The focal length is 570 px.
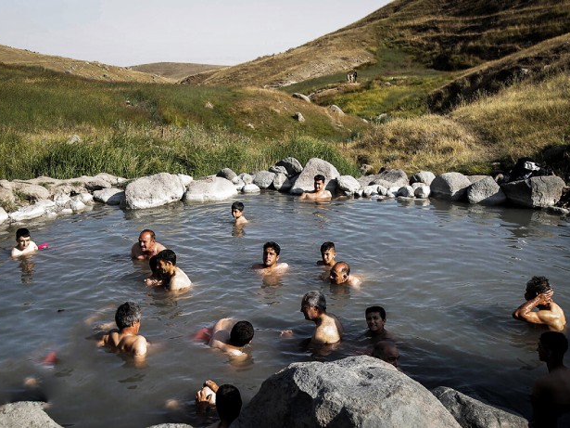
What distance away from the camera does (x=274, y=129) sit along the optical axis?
34.0 metres

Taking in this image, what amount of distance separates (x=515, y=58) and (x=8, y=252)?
3694 cm

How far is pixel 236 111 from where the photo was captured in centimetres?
3442

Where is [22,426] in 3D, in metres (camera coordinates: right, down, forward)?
(-2.33, 1.89, 5.11)

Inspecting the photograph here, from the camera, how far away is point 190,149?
20.9 meters

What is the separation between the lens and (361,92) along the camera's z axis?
52711 millimetres

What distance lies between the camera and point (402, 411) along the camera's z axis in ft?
13.0

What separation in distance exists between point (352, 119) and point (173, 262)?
107 ft

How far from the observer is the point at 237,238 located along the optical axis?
13421mm

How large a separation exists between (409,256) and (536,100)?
56.1 ft

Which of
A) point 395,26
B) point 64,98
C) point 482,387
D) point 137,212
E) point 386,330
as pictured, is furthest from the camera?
point 395,26

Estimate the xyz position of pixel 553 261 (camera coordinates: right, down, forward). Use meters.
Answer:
(5.31, 0.93, 11.30)

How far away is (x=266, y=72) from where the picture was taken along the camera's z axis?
72.2 meters

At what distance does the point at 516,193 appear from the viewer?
16.4m

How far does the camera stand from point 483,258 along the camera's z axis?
1159 centimetres

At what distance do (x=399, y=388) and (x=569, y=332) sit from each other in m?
4.96

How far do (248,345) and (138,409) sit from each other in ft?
6.25

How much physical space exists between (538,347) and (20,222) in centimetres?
1255

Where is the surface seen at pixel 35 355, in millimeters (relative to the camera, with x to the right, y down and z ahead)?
(-3243, 1833, 7483)

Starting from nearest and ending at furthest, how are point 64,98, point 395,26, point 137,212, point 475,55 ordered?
point 137,212, point 64,98, point 475,55, point 395,26

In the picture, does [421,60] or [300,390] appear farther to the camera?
[421,60]

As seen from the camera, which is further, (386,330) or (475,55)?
(475,55)

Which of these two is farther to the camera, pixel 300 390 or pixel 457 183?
pixel 457 183
